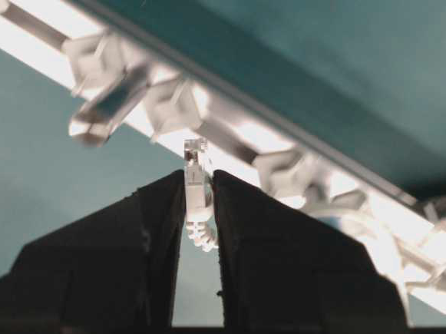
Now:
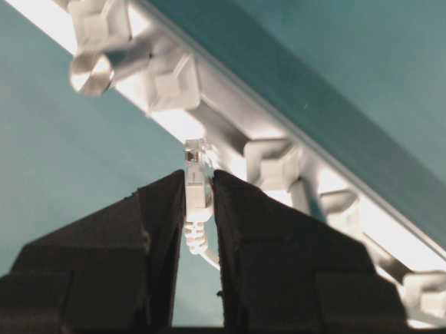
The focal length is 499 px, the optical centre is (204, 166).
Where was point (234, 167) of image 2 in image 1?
[62, 66]
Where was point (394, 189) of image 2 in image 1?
[248, 76]
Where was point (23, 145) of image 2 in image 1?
out of view
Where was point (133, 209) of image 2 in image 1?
on the gripper
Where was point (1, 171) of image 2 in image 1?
out of view
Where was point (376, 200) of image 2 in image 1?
[213, 84]
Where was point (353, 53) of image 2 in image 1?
out of view
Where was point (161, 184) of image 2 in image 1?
on the gripper
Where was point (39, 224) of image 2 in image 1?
out of view
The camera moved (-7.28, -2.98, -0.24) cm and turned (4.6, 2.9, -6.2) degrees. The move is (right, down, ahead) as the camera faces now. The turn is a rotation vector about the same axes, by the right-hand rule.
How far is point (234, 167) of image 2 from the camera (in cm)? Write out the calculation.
Match in image 1: (62, 66)
Lens distortion: small
With the camera's turn undone = (62, 66) rotated by (-4.6, -2.9, 6.2) degrees = (46, 90)
Shift in x = 46 - 234 = -188 px
Pixels from centre = 46 - 204 = -158 px
Depth = (focal length * move right - pixels from centre * move ahead) / shift = (499 * (-7.28) - (-158) * (-0.24)) / (-188) = (-3632.72 - 37.92) / (-188) = -3670.64 / (-188) = 19.5 cm
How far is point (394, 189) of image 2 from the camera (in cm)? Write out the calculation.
Match in image 1: (248, 76)
Lens distortion: small
With the camera's turn undone = (248, 76) rotated by (-4.6, -2.9, 6.2) degrees = (230, 121)
Shift in x = 230 - 394 = -164 px
Pixels from centre = 230 - 204 = 26 px
Depth = (focal length * move right - pixels from centre * move ahead) / shift = (499 * (-7.28) - 26 * (-0.24)) / (-164) = (-3632.72 - (-6.24)) / (-164) = -3626.48 / (-164) = 22.1 cm
